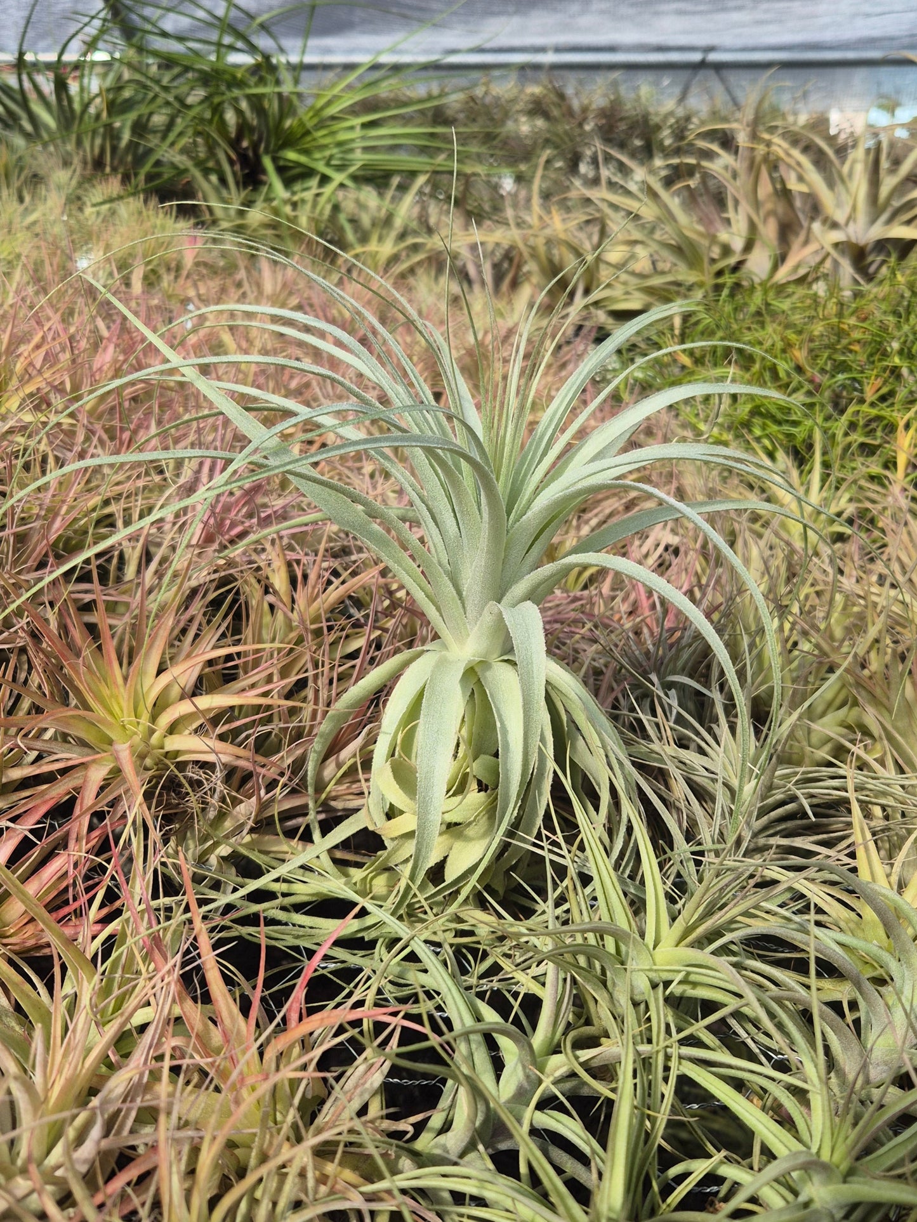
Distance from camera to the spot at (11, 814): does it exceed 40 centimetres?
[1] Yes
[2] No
[1]
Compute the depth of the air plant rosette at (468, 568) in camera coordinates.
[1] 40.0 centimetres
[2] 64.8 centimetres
[2]
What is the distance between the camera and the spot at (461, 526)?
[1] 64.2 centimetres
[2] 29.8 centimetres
[1]
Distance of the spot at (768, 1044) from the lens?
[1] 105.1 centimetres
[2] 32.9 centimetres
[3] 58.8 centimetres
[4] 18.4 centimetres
[3]
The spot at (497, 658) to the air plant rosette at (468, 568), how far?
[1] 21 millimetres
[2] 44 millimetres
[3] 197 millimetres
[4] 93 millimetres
[2]
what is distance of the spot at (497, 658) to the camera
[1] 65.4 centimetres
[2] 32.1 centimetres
[1]
